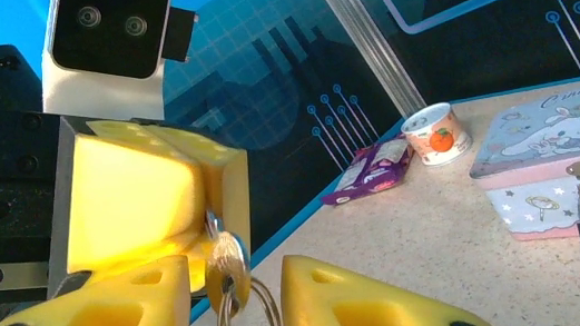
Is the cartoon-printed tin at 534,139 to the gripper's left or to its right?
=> right
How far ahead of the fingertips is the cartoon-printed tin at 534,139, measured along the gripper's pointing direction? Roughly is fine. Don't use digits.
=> twenty-seven centimetres
